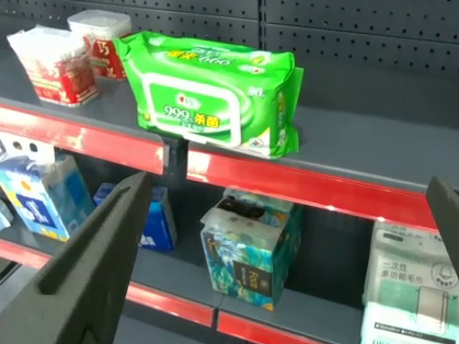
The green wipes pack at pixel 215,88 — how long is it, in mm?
about 183 mm
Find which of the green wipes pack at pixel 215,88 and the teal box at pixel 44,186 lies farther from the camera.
the teal box
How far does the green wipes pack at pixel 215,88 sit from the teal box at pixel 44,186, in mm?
about 540 mm
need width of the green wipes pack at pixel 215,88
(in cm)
about 11.1 cm
